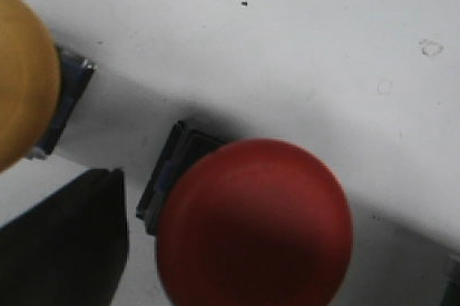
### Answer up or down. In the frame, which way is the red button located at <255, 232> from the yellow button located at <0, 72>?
down

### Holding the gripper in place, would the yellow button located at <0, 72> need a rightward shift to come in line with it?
Yes.

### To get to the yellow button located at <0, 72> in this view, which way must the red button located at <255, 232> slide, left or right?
left

